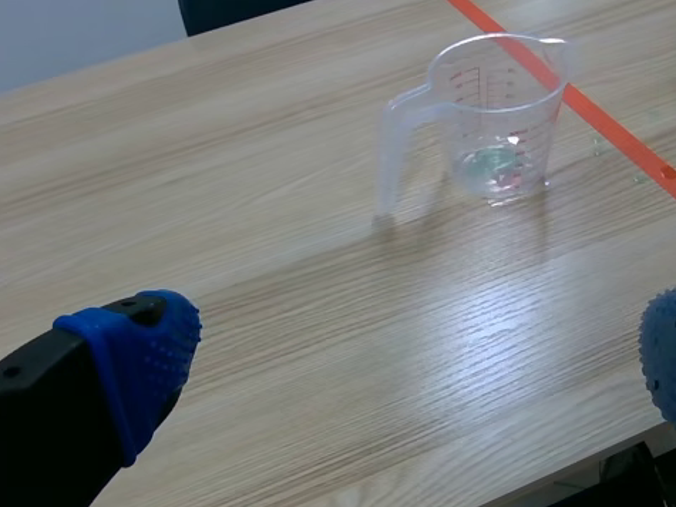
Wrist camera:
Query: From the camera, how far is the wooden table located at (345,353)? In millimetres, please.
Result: 339 mm
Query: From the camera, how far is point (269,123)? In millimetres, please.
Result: 520 mm
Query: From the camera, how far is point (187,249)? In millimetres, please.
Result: 424 mm
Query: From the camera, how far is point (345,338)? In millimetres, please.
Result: 347 mm
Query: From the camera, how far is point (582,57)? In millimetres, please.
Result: 514 mm
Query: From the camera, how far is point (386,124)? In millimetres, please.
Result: 375 mm
